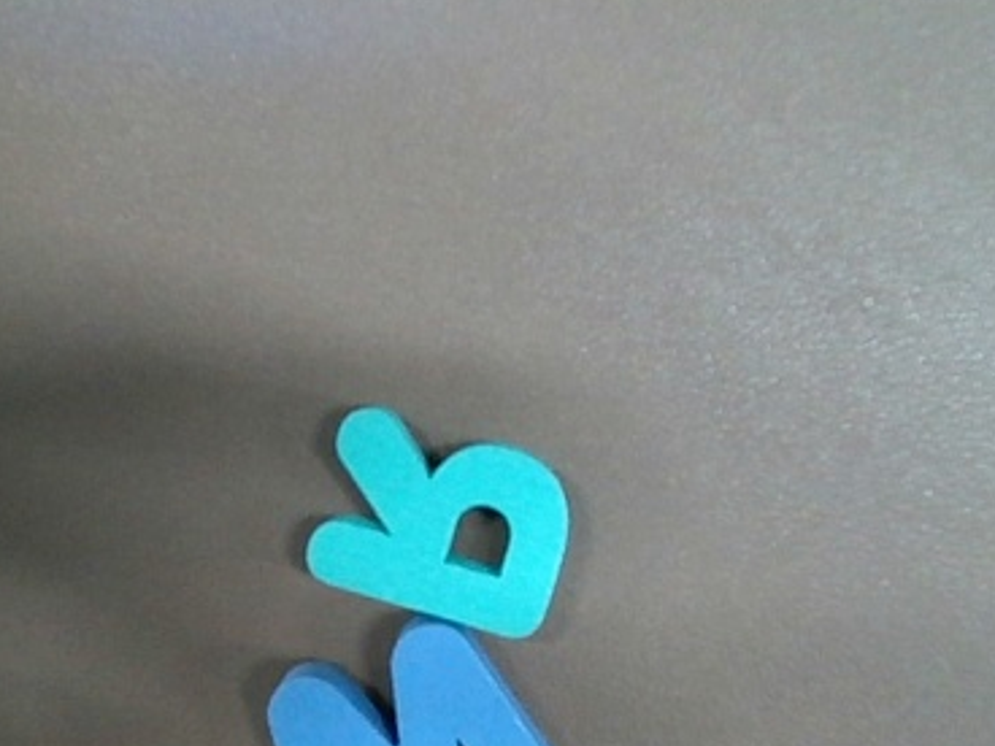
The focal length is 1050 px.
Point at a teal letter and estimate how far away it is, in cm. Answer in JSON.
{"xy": [398, 560], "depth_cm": 14.5}
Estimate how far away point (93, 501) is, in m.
0.16
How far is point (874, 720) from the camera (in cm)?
14.9
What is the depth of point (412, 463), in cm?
14.4
